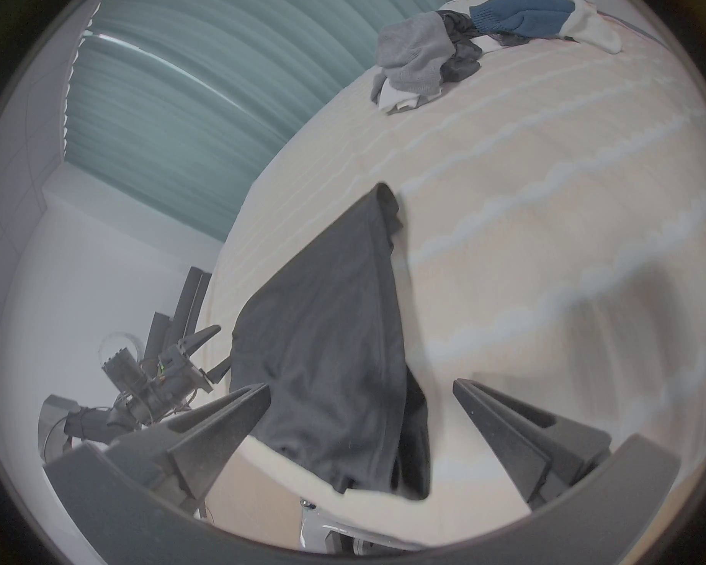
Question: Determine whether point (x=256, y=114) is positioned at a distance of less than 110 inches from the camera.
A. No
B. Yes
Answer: B

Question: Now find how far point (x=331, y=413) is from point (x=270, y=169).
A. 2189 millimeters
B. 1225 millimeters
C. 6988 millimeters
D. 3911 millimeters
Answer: B

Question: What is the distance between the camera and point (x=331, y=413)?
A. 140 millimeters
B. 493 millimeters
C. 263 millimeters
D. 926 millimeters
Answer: A

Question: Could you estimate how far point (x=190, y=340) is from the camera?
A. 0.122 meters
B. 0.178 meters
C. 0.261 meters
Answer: C

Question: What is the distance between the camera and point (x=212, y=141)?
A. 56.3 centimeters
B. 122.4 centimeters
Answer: B

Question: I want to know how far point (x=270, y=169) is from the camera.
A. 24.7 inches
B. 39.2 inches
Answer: B

